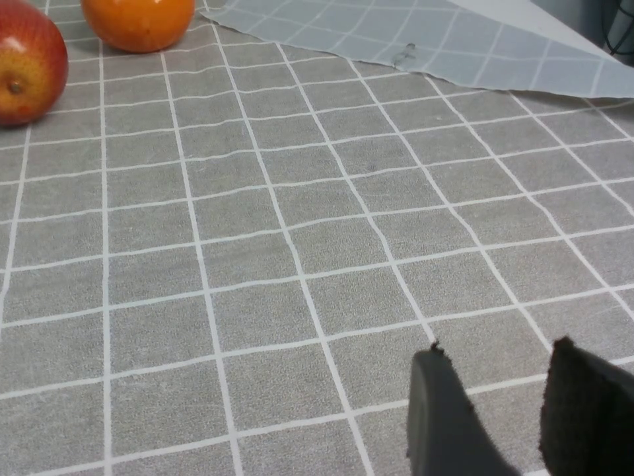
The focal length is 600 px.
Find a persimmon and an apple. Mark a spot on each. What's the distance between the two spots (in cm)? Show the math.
Persimmon: at (139, 23), depth ≈ 45.4 cm
Apple: at (1, 63), depth ≈ 36.0 cm
Gap in the image plane ≈ 8.6 cm
Depth gap = 45.4 - 36.0 = 9.4 cm
Total distance = sqrt(gap in the image plane^2 + depth gap^2) = sqrt(8.6^2 + 9.4^2) = 12.7 cm
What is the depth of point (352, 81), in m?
0.448
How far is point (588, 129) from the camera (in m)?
0.393
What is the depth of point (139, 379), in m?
0.255
